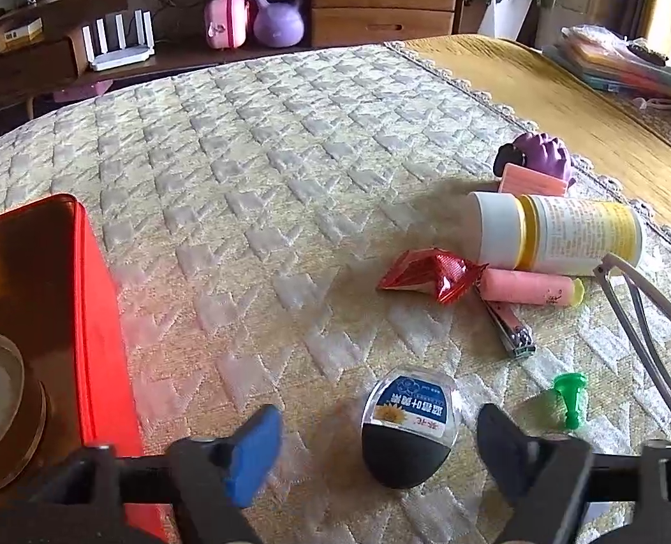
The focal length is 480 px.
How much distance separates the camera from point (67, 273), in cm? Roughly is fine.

24 centimeters

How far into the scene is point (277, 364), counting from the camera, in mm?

221 millimeters

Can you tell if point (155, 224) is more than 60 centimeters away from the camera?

no

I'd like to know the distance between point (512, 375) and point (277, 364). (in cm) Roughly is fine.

11 centimeters

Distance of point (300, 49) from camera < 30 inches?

no

